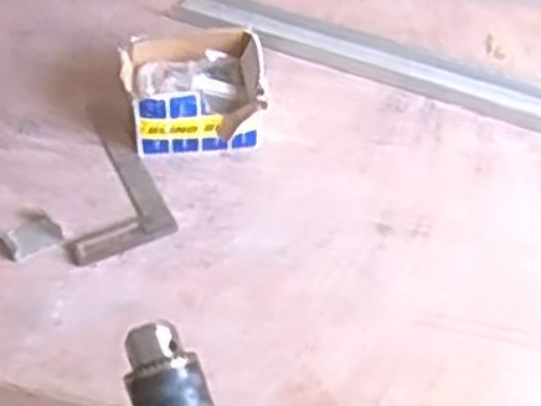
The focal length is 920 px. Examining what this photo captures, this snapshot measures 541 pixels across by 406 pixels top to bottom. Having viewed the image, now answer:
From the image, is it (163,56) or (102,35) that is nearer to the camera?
(163,56)

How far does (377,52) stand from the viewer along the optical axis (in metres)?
1.036

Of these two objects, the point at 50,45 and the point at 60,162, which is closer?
the point at 60,162

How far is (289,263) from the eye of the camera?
87.7cm

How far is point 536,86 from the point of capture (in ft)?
3.315

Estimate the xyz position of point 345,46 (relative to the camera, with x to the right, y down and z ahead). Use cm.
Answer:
(8.4, -17.5, 104.0)

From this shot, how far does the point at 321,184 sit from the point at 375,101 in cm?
13.3

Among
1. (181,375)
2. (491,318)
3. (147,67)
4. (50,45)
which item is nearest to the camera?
(181,375)

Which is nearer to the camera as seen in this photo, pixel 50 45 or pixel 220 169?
pixel 220 169

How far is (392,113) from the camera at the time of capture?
1.001m

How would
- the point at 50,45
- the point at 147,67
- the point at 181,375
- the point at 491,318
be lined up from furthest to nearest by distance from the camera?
the point at 50,45 → the point at 147,67 → the point at 491,318 → the point at 181,375

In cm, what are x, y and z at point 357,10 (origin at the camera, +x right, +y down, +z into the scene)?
(10.5, -23.2, 111.9)

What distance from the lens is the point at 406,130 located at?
0.986 m

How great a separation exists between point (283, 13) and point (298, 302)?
0.378m

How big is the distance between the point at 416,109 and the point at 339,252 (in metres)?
0.209

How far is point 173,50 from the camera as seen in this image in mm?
943

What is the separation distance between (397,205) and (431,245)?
0.186 ft

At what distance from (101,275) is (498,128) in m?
0.444

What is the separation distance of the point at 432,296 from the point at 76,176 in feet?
1.196

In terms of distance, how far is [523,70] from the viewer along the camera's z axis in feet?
3.422

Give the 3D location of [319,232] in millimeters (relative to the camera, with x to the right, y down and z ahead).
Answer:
(47, 29, 900)

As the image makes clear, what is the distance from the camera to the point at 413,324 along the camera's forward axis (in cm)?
83.7

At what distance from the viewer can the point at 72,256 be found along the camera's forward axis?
0.858 meters
